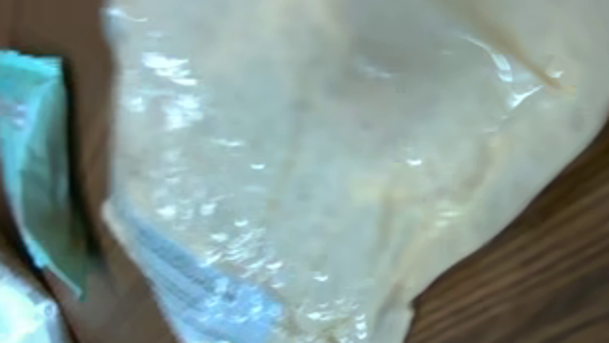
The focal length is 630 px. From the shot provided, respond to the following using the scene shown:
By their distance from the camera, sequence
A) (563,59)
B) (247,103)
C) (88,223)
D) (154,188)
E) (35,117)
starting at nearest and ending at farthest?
1. (563,59)
2. (247,103)
3. (154,188)
4. (35,117)
5. (88,223)

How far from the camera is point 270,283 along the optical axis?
0.645 feet

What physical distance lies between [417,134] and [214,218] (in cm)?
8.0

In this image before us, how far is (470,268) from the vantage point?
0.525 feet

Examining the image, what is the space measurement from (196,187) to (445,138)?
87 mm

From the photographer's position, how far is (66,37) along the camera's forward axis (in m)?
0.315

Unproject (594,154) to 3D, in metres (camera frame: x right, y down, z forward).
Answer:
(0.061, -0.004, 0.128)

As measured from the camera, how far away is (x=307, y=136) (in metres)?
0.161

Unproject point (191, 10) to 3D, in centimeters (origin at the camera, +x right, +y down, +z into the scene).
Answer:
(-2.9, -4.1, 16.9)

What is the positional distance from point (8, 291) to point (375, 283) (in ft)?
1.145

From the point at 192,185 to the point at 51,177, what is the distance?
167mm

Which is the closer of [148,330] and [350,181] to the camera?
[350,181]

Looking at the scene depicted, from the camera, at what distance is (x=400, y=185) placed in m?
0.151

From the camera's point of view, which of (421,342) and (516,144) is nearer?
(516,144)

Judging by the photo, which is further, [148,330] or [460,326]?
[148,330]

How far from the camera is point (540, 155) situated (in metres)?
0.124

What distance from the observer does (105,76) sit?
0.967 ft

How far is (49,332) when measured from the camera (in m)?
0.434

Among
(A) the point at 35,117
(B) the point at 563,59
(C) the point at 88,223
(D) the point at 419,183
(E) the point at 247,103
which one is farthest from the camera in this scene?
(C) the point at 88,223

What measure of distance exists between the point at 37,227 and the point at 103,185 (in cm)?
4.2

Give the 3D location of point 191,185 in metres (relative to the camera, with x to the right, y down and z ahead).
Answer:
(-0.034, 0.004, 0.196)

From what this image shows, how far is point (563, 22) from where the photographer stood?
0.380ft
